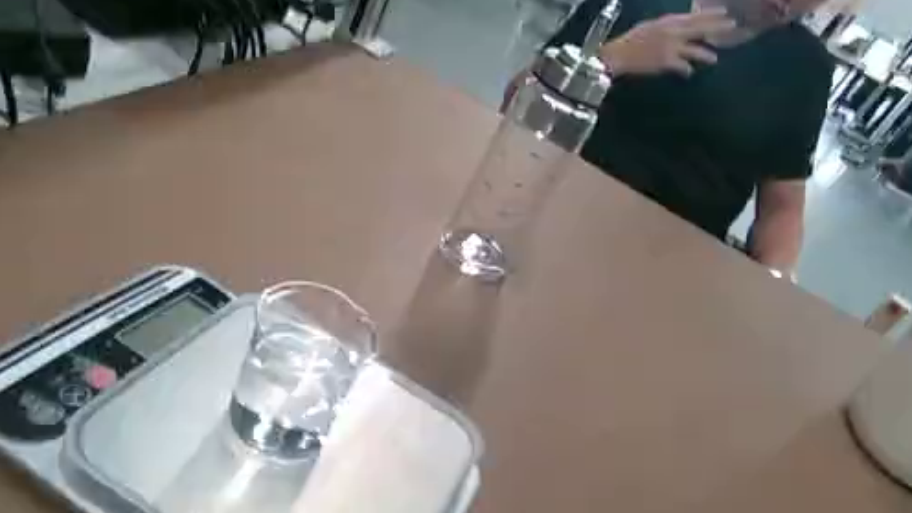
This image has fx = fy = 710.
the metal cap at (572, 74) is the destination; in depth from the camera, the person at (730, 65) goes closer
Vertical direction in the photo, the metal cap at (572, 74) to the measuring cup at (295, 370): down.
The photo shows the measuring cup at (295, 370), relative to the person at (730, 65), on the left.
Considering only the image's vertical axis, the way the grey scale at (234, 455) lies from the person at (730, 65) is down.
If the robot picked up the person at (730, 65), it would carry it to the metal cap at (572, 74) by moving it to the left in the frame.
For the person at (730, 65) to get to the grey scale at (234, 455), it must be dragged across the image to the left.
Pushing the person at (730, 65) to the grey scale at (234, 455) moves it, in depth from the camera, closer
